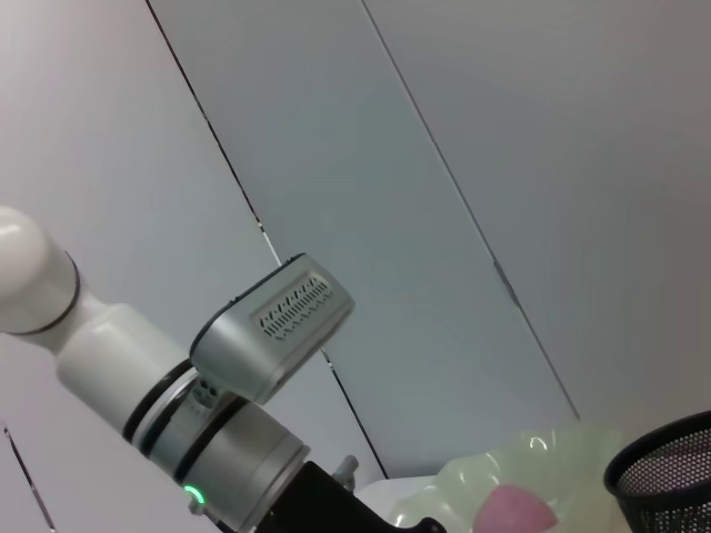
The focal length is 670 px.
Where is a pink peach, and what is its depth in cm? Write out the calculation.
Pixel: (517, 513)
Opposite edges: (479, 508), (551, 508)
Apparent span = 551 - 479 = 72 px
True span ≈ 5.4 cm
Depth = focal length * true span / apparent span = 670 * 5.4 / 72 = 50.3 cm
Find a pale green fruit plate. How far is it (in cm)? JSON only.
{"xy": [556, 466], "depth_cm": 58.7}
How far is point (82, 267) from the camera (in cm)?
85.2
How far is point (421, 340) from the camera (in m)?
0.78
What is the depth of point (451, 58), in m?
0.59
